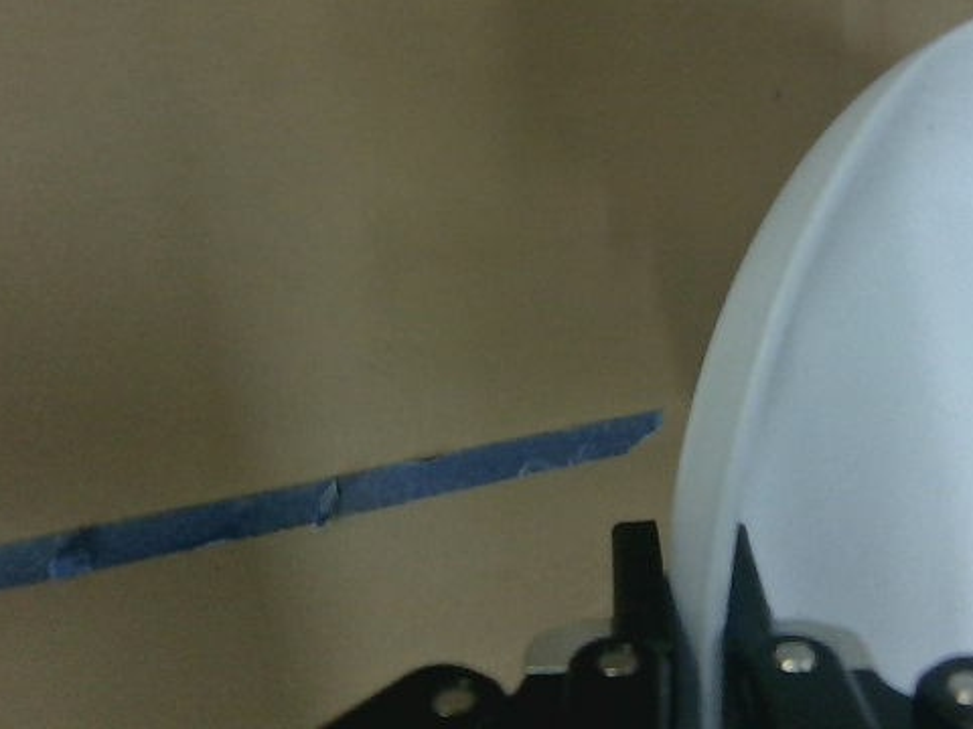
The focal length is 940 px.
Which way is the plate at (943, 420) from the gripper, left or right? right
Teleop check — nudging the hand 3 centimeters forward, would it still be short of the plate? yes
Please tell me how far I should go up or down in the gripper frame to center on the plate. up 1.4 centimeters
